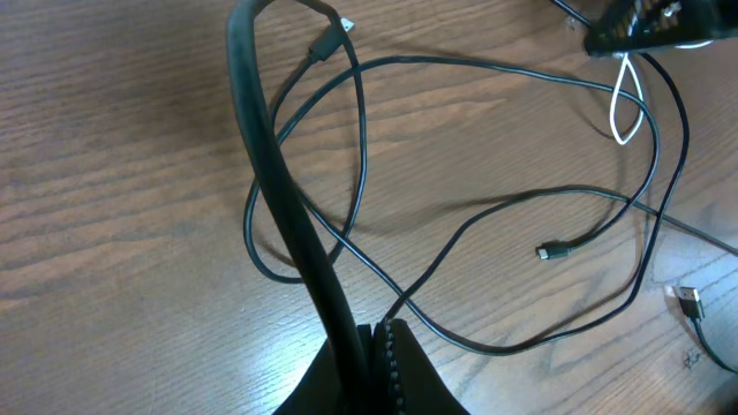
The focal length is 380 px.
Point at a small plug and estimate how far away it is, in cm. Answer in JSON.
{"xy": [690, 301], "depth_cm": 36.3}
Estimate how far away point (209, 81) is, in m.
0.266
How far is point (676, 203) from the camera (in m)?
0.374
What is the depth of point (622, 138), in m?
0.362
